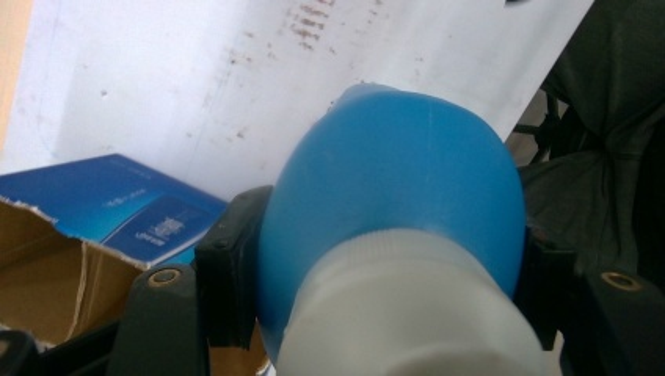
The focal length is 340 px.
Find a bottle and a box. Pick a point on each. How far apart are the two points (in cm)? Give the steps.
Bottle: pixel (370, 204), depth ≈ 7.3 cm
Box: pixel (102, 218), depth ≈ 26.6 cm
Offset in the image plane ≈ 19.0 cm
Depth offset = 26.6 − 7.3 = 19.3 cm
Total distance = √(offset in the image plane² + depth offset²) = √(19.0² + 19.3²) = 27.1 cm
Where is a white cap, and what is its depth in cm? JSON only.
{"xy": [405, 310], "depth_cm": 5.0}
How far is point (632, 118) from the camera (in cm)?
47.2
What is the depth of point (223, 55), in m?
0.35
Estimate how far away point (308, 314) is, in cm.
5.4
